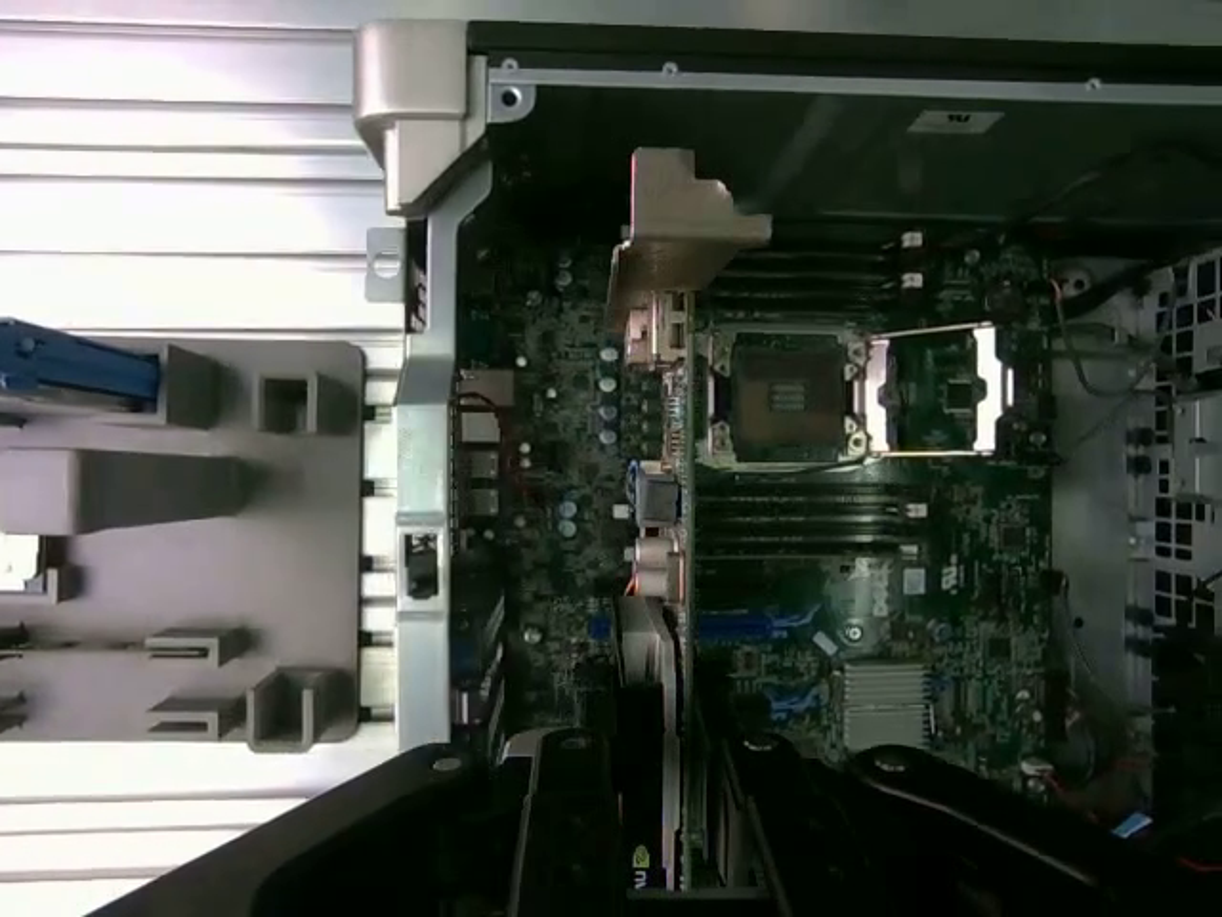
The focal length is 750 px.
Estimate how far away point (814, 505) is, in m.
0.384
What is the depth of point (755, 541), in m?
0.383
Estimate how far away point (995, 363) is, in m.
0.338
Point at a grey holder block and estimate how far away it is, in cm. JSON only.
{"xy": [58, 491], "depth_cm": 24.7}
